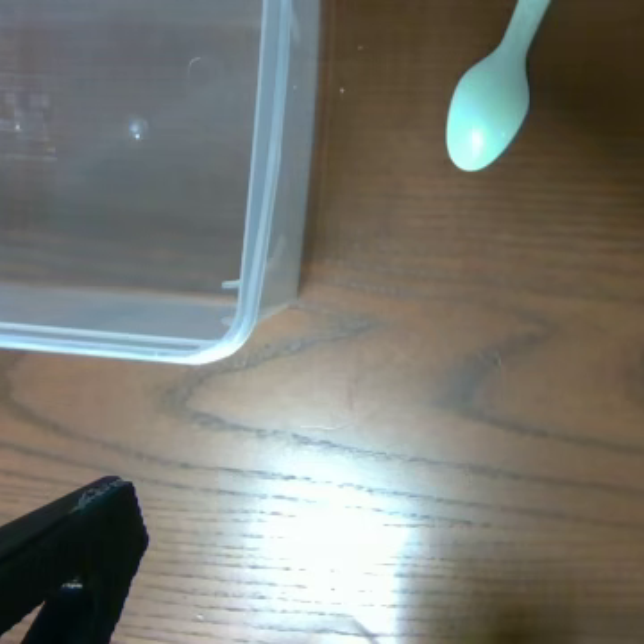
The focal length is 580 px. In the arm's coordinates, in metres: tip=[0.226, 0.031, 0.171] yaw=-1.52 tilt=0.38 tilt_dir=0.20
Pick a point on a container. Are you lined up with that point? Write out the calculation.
Container: at (272, 213)
Where the gripper would land: (435, 372)
Offset right in the picture ≈ -0.077 m
Offset up in the picture ≈ 0.075 m
Picture right, in the arm's axes = (cos(yaw), sin(yaw)) = (cos(-1.52), sin(-1.52)) = (0.051, -0.999)
Picture up, in the arm's axes = (-sin(yaw), cos(yaw)) = (0.999, 0.051)
Move = offset right · picture right + offset up · picture up = -0.077 · (0.051, -0.999) + 0.075 · (0.999, 0.051) = (0.071, 0.081) m
New position = tip + move = (0.226, 0.031) + (0.071, 0.081) = (0.297, 0.112) m
Length of the move = √(0.071² + 0.081²) = 0.108 m
Lined up (within 0.02 m)? 0.108 ≥ 0.02, so no
